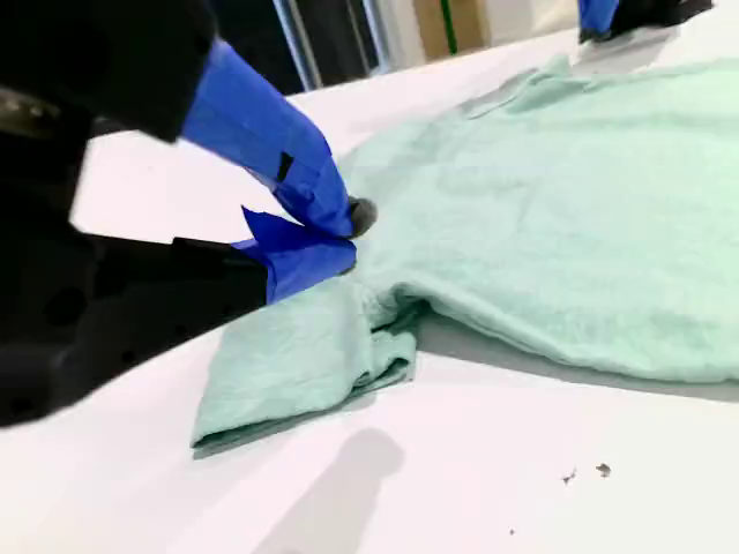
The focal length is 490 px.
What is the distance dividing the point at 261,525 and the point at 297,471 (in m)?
0.01

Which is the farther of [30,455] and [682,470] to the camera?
[30,455]

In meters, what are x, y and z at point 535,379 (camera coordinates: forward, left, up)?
(0.135, -0.038, -0.033)

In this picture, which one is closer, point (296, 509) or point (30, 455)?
point (296, 509)

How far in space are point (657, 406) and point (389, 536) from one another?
69mm

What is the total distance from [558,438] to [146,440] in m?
0.13

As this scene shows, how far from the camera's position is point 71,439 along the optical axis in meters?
0.17

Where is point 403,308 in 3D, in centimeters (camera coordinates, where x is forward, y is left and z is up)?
(17.5, -0.3, -1.6)

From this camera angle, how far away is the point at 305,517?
12.0 cm

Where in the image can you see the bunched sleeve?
(299, 358)

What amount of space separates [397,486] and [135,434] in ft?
0.32

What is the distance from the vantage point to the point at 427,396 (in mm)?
141

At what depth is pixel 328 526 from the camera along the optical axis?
0.382ft

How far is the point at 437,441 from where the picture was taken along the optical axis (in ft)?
0.42

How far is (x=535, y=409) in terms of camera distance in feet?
0.42

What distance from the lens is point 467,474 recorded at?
0.12 m

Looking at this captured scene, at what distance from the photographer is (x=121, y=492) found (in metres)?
0.15

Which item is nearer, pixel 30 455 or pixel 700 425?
pixel 700 425
